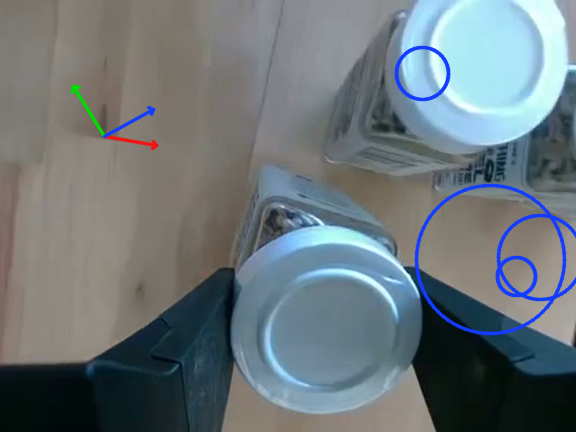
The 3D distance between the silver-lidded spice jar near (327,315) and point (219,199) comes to 0.172 m.
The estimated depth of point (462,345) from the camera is 0.071 m.
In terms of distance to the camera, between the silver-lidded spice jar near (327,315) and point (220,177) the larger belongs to point (220,177).
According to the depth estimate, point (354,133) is 0.155 m from the camera.
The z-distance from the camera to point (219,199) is 0.246 m.
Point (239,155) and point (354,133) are 0.107 m apart.
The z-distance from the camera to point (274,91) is 0.246 m.
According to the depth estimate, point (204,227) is 0.246 m from the camera.
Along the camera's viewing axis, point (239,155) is 0.246 m out.
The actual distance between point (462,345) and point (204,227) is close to 0.195 m.
